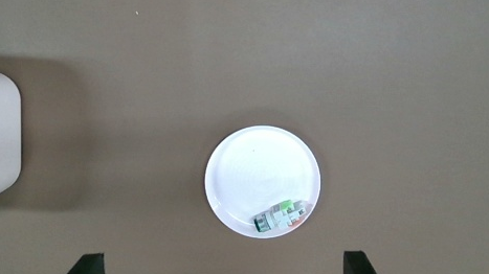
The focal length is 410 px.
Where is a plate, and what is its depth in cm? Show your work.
Position in the image: (262, 167)
Opposite edges: (205, 181), (319, 181)
Size in the image = 319 - 205 = 114 px
Physical size ~ 18.3 cm
Distance from the camera = focal length * physical size / size in the image = 410 * 18.3 / 114 = 65.8 cm
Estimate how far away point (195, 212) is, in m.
0.67
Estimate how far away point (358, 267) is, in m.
0.13
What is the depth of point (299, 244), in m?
0.67
